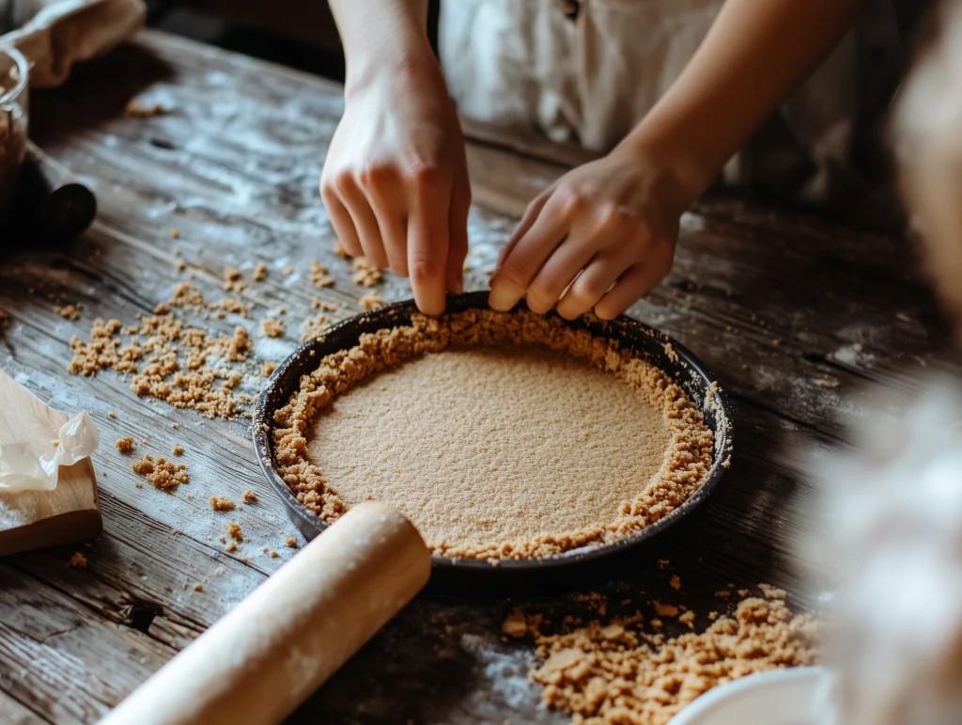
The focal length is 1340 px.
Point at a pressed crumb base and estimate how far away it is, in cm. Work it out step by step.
Pixel: (492, 433)
Opposite edges: (277, 421), (708, 449)
Apparent size = √((708 − 277)² + (449 − 421)²) = 432 px
Physical size ≈ 22.4 cm
Depth = focal length × physical size ÷ apparent size = 1340 × 22.4 ÷ 432 = 69.5 cm
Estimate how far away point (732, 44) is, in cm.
78.2
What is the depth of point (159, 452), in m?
0.71
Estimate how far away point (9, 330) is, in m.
0.80
